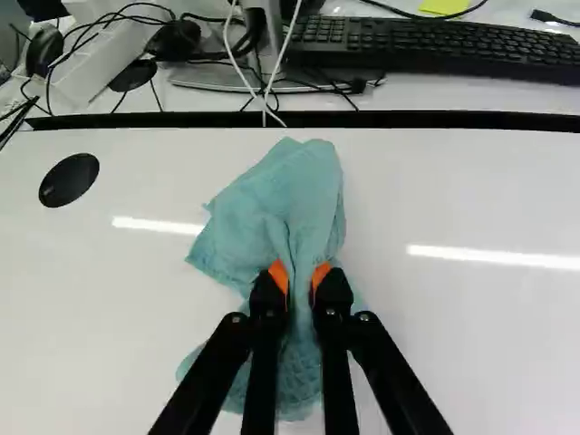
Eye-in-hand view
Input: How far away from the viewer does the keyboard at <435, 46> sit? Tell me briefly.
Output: Roughly 291 mm.
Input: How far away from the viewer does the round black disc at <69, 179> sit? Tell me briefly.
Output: Roughly 292 mm.
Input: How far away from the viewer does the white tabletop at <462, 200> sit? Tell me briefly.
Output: Roughly 232 mm.
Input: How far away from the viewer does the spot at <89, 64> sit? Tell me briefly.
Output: Roughly 333 mm.
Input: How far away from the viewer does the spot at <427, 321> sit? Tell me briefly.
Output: Roughly 187 mm.
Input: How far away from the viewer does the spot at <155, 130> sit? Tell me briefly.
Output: Roughly 319 mm.
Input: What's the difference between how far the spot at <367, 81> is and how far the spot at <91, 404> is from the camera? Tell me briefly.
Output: Around 109 mm deeper.
